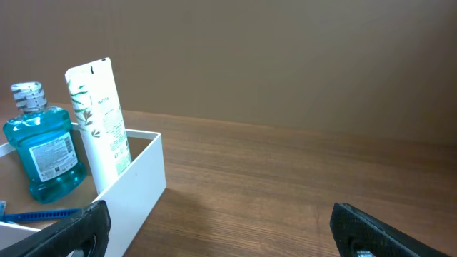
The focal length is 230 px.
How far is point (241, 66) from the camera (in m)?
0.569
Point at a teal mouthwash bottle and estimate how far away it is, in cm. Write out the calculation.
Location: (37, 130)
Endpoints: (19, 83), (67, 193)
Span in pixels = √((67 - 19)² + (193 - 83)²) = 120 px
True span ≈ 17.1 cm
Depth = focal length · true span / span in pixels = 230 · 17.1 / 120 = 32.8 cm
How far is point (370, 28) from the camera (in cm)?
48.1
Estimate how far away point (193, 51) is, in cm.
57.5
